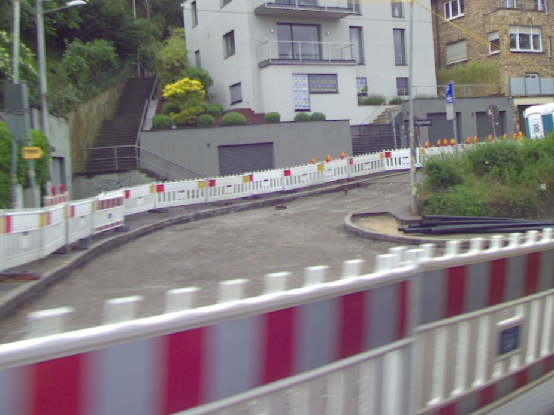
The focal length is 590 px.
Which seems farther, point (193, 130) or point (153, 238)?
point (193, 130)

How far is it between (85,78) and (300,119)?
487 inches

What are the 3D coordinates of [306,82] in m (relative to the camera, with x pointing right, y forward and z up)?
(1.60, 31.47, 6.43)

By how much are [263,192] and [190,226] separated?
6.40 meters

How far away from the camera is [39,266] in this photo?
441 inches

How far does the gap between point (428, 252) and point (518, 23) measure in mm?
30719

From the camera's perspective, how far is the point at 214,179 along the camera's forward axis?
23.8 metres

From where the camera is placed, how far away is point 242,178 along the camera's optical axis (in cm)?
2470

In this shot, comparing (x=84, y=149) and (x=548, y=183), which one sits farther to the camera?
(x=84, y=149)

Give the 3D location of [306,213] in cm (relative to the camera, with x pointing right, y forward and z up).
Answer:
(103, 2087, -17)

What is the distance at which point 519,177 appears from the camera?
18750 millimetres

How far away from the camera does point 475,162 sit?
18.6 metres

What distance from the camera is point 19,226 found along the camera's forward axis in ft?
34.1

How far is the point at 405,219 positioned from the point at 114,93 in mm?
23615

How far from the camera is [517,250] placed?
14.2m

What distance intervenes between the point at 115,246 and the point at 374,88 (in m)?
23.0

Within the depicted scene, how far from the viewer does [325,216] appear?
19.8m

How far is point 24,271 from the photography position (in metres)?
9.77

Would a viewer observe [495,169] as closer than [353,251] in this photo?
No

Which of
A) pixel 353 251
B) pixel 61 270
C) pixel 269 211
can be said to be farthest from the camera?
pixel 269 211

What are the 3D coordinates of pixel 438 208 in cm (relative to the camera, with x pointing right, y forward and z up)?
(459, 1710, -2)

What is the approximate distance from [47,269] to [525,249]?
10.5 metres

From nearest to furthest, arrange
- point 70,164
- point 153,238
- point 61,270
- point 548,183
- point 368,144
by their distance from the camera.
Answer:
point 61,270 → point 153,238 → point 548,183 → point 70,164 → point 368,144
